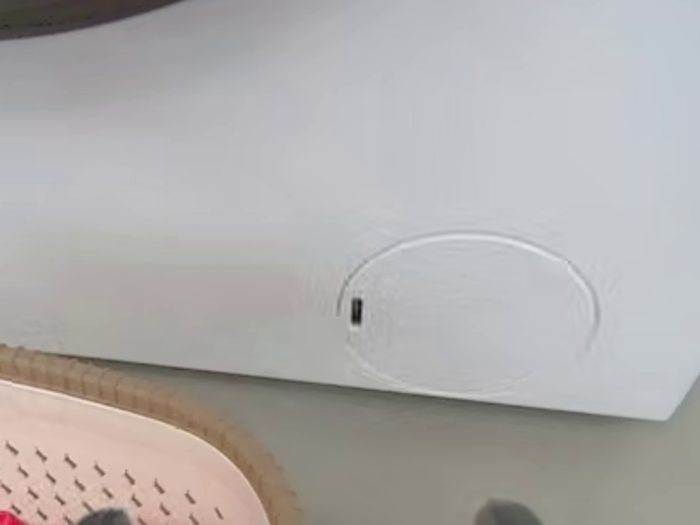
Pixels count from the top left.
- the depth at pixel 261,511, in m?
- 0.282 m
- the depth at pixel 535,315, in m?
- 0.358 m
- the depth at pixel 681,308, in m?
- 0.343 m
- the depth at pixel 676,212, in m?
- 0.303 m
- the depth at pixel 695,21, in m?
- 0.246 m
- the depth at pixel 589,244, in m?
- 0.320 m
